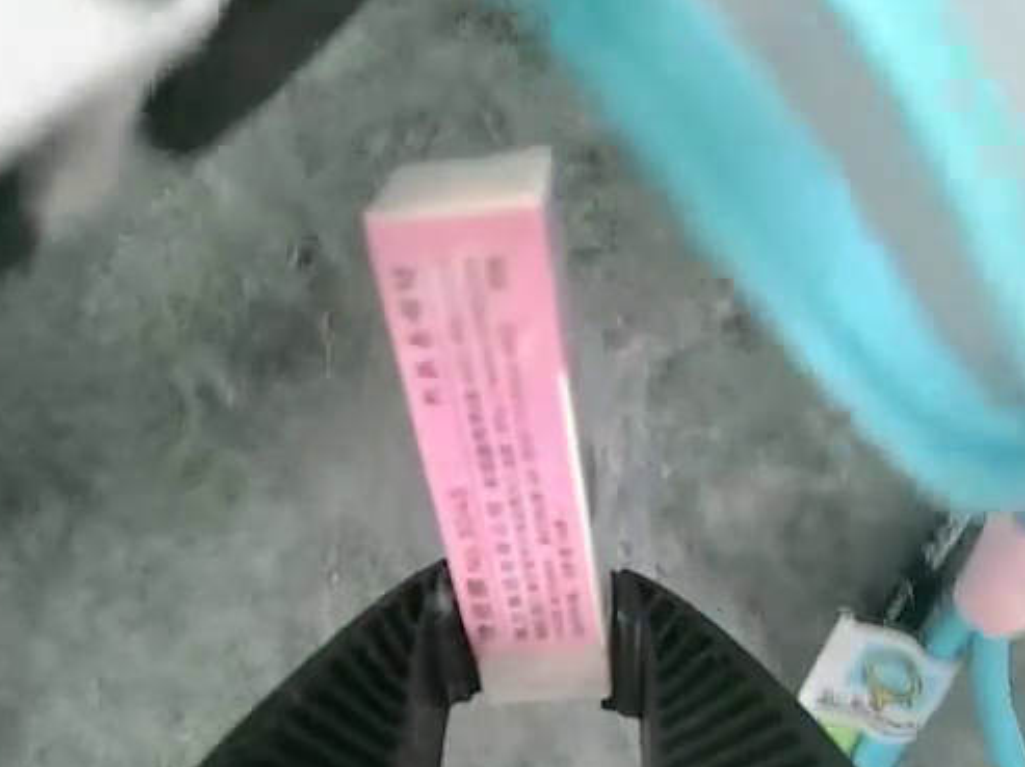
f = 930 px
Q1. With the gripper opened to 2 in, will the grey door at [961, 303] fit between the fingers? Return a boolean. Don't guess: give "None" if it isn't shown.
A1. None

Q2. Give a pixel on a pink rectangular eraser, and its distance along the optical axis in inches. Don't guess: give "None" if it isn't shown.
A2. [497, 406], 4 in

